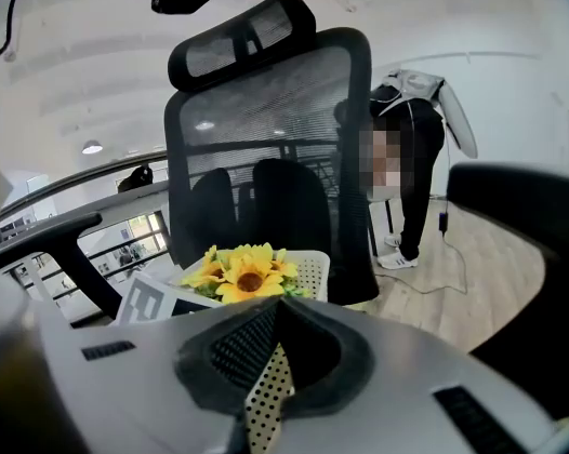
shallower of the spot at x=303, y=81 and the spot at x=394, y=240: the spot at x=303, y=81
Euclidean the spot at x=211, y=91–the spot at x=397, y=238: 1490 millimetres
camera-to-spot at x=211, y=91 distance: 277 millimetres
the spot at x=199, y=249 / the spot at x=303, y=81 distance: 406 millimetres
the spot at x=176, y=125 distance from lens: 311 millimetres
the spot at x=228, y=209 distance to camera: 315 millimetres
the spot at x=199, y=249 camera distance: 355 millimetres
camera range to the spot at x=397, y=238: 1201 millimetres
